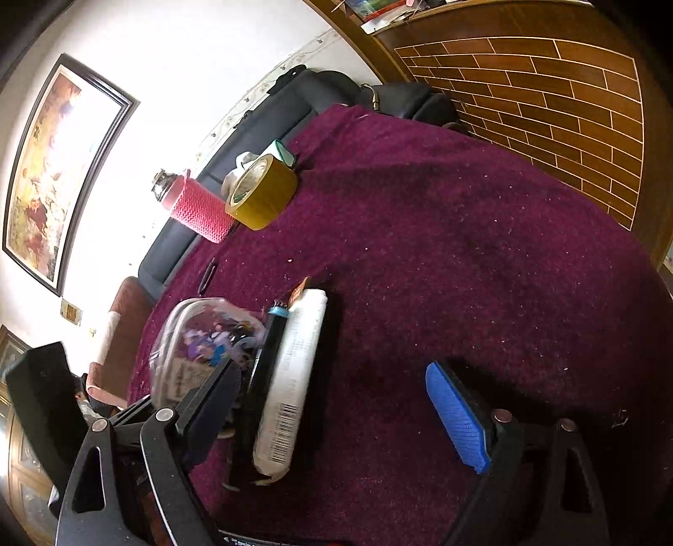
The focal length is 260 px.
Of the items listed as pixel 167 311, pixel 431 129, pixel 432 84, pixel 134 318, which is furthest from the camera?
pixel 134 318

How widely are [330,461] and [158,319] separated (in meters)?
0.662

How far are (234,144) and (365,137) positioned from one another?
1259 mm

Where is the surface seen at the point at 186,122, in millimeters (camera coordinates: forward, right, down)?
(1147, -893, -1027)

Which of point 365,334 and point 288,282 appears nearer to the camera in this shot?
point 365,334

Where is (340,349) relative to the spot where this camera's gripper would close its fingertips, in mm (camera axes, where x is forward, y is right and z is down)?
(33, 3, 1)

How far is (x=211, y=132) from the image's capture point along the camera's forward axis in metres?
1.245

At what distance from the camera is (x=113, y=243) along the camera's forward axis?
1.427 meters

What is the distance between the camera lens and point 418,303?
0.139 m

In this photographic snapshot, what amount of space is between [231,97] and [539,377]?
174.2 cm

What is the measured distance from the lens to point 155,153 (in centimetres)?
118.8

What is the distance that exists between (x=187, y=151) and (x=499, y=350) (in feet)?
5.842

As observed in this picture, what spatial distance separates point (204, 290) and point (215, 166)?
46.39 inches

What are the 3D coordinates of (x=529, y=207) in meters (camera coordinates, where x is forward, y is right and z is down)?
(0.108, 0.110, -0.046)

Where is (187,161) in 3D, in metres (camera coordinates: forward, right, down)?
(1.306, -0.926, -0.824)

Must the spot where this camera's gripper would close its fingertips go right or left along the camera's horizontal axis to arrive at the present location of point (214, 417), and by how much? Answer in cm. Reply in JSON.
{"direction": "left", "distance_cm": 4.7}

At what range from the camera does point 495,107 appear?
536 mm

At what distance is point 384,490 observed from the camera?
0.098 metres

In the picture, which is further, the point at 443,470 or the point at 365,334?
the point at 365,334

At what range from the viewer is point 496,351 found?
0.322 ft

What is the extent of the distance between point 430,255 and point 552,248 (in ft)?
0.243

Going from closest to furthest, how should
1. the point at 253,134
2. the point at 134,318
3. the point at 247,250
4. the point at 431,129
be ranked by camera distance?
the point at 431,129 → the point at 247,250 → the point at 253,134 → the point at 134,318

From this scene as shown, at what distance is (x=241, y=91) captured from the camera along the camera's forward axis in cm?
113.4

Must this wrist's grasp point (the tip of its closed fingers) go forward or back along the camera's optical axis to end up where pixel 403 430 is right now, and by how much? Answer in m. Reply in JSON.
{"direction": "back", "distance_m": 0.019}

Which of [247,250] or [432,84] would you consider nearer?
[247,250]

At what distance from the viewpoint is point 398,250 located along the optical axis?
16.6cm

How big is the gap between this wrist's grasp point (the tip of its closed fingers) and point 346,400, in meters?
0.030
